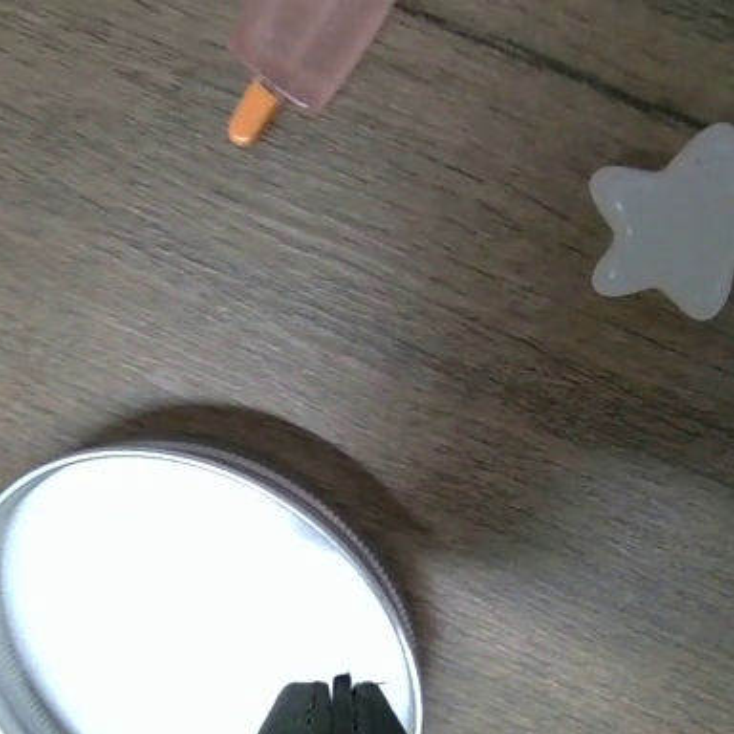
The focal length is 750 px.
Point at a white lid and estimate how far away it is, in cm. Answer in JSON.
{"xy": [150, 612], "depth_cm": 13.3}
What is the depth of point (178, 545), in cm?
12.5
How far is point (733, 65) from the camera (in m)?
0.085
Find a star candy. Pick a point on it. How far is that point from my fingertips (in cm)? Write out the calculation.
Where the fingertips would meet: at (329, 728), depth ≈ 9.5 cm
Star candy: at (689, 220), depth ≈ 8.6 cm
Forward = object depth - fingertip depth = 8.6 - 9.5 = -0.9 cm
Right of the fingertips ≈ 4.2 cm
Down from the fingertips ≈ -6.2 cm
Total distance = sqrt(forward^2 + right^2 + down^2) = sqrt((-0.9)^2 + 4.2^2 + (-6.2)^2) = 7.5 cm
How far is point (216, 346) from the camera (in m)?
0.114
